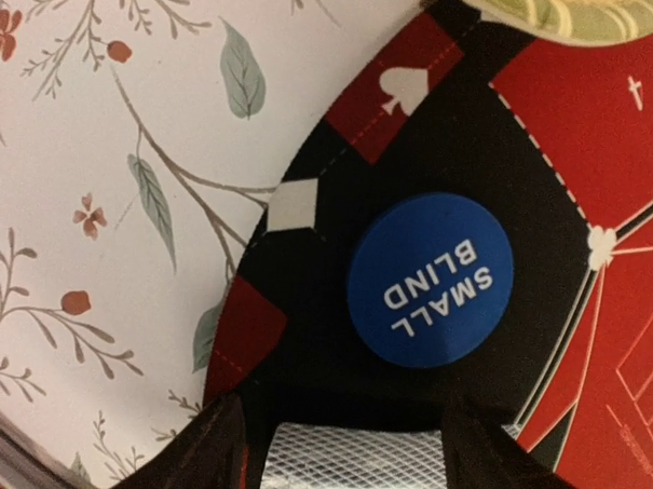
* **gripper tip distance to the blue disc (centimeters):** 4.4
